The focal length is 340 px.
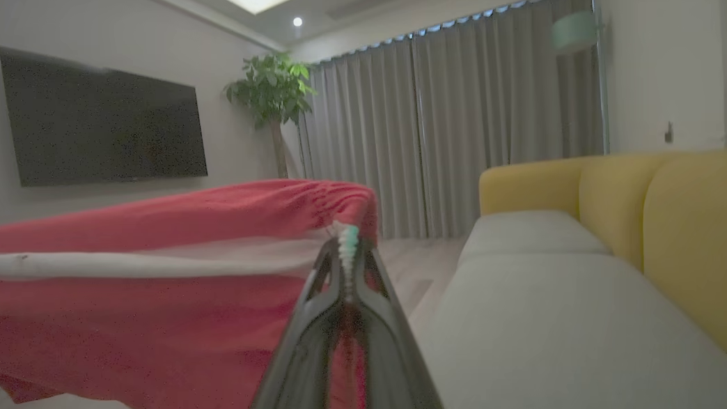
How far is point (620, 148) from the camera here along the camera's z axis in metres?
2.446

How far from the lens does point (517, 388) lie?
508mm

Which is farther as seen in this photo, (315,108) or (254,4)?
(315,108)

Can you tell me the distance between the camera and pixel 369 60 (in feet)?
12.139

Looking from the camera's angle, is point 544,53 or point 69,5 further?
point 544,53

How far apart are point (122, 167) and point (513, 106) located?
3.173m

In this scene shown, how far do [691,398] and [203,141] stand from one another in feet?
9.913

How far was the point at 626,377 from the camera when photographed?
0.508 m

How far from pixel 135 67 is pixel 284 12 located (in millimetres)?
1582

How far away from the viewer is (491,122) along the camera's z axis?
3.316 m

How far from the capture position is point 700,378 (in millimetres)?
494

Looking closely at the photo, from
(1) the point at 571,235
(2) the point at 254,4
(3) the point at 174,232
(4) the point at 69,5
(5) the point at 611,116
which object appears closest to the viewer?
(3) the point at 174,232

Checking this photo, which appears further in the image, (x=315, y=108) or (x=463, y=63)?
(x=315, y=108)

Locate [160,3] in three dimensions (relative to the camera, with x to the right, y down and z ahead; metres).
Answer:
(-1.528, -1.514, 2.534)

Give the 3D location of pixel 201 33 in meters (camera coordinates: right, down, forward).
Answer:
(-1.368, -1.448, 2.874)

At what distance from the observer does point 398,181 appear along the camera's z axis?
3719mm

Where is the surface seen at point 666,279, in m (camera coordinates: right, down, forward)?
(0.837, 0.206, 0.956)

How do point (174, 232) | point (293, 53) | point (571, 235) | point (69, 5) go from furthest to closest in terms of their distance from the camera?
point (293, 53)
point (69, 5)
point (571, 235)
point (174, 232)

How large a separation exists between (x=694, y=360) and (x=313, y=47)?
13.233 ft

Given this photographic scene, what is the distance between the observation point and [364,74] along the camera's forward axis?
3735 mm

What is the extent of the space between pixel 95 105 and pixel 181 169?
2.177 feet

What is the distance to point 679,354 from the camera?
560mm

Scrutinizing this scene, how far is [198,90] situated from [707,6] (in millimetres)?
3032
